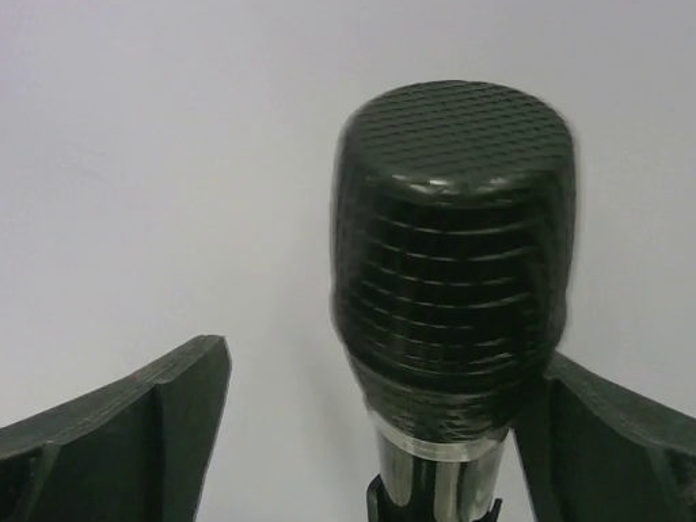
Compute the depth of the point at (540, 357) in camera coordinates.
Approx. 10.9 cm
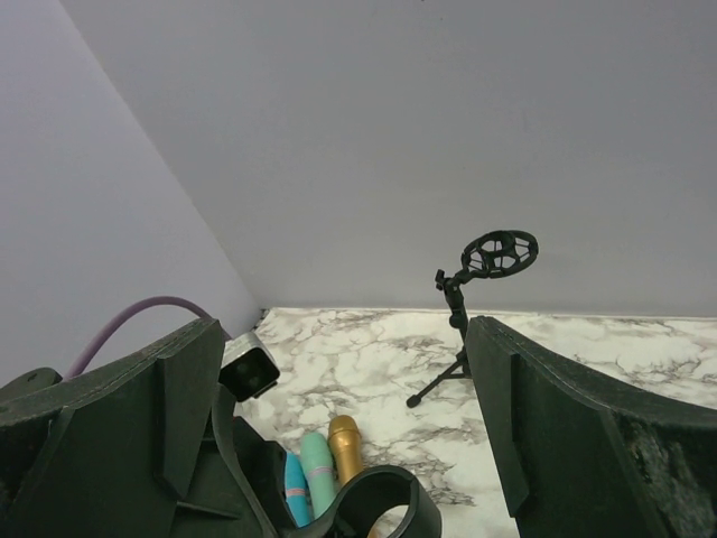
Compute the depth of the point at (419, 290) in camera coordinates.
Approx. 81.8 cm
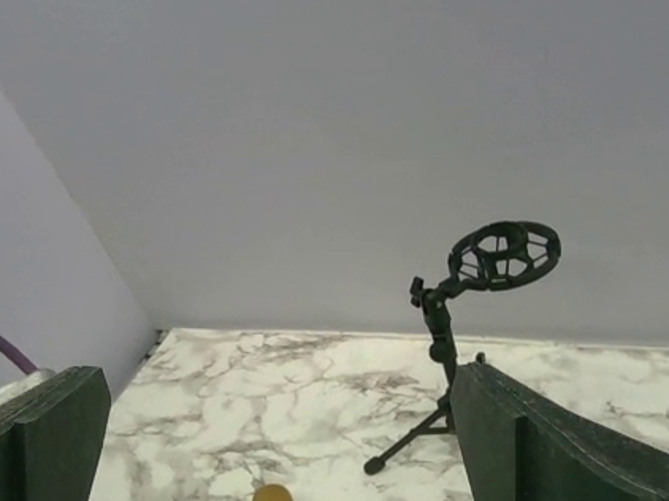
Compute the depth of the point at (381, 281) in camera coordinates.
Approx. 78.3 cm
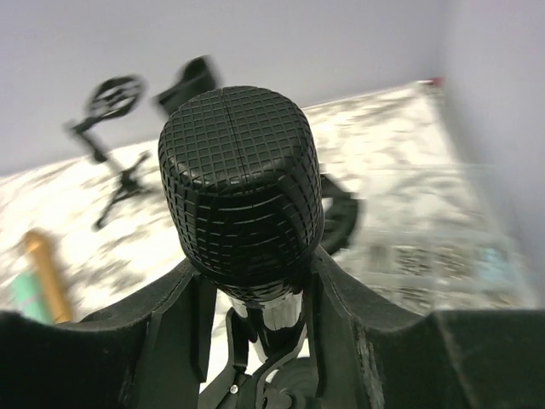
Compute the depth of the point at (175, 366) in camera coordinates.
Approx. 8.4 cm
